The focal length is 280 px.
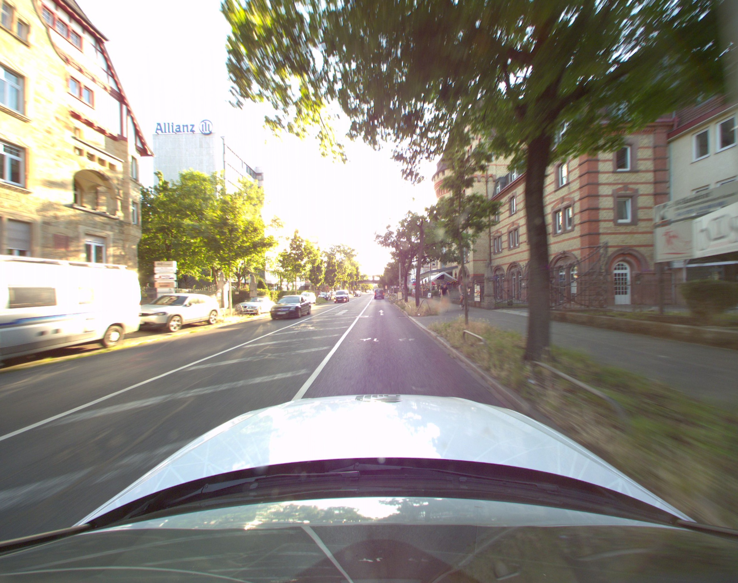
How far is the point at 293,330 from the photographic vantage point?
10.7 meters

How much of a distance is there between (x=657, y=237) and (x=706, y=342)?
3.84 m

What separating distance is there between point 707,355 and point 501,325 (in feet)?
17.5

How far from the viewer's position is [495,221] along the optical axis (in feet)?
34.6

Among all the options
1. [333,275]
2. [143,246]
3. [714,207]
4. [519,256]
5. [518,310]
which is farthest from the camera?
[333,275]

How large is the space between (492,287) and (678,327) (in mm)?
10822

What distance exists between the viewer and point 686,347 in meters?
5.64

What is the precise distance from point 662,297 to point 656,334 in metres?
2.31

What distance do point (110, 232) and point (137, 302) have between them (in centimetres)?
1272

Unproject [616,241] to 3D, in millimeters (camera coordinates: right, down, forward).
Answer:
(14562, -2878, 16576)

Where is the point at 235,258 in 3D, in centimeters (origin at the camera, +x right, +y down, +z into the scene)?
(-833, -187, 1664)

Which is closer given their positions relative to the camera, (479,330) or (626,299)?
(479,330)

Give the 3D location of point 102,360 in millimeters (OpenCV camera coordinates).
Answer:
(-6414, 1654, 6517)

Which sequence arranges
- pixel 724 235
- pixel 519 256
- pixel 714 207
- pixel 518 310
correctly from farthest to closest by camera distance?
1. pixel 519 256
2. pixel 518 310
3. pixel 714 207
4. pixel 724 235

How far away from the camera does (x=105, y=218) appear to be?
57.2ft

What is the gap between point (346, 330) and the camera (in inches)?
426

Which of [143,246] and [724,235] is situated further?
[143,246]

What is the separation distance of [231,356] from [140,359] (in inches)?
89.8

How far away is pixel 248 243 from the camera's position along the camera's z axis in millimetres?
18931

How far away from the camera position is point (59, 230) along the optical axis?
48.9 ft

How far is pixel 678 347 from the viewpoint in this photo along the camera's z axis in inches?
225

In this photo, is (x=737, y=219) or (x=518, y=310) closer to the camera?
(x=737, y=219)

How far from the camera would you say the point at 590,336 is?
7.24 metres
